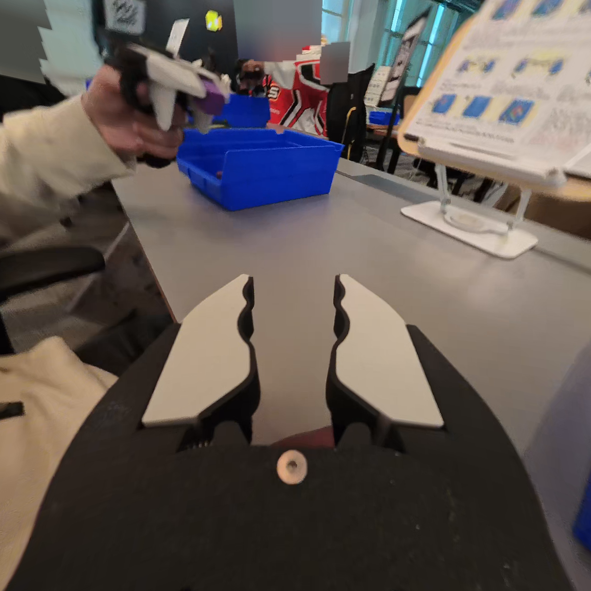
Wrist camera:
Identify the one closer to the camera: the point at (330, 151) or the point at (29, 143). point at (29, 143)
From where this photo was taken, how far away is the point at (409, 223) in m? 0.495
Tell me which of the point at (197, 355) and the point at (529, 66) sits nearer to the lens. point at (197, 355)
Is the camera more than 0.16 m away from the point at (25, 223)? yes
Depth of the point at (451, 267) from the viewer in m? 0.377
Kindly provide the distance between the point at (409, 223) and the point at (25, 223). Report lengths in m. 0.625
